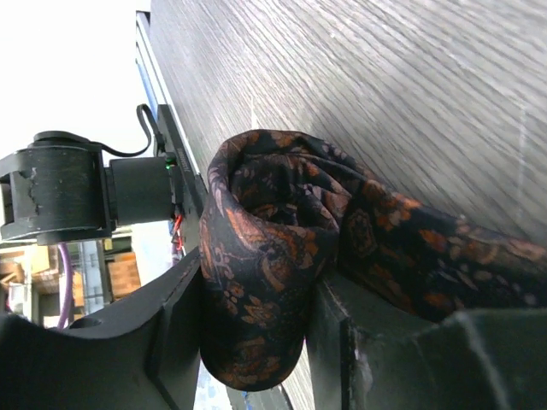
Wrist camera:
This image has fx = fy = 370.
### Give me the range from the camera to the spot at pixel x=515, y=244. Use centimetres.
8.2 centimetres

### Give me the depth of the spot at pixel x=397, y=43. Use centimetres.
11.0 centimetres

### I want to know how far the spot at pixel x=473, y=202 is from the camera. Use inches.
3.7 inches

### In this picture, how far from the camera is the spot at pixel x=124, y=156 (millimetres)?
339 millimetres

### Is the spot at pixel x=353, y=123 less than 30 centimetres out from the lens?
yes

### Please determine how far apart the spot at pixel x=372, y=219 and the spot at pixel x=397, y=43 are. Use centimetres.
5.3 centimetres

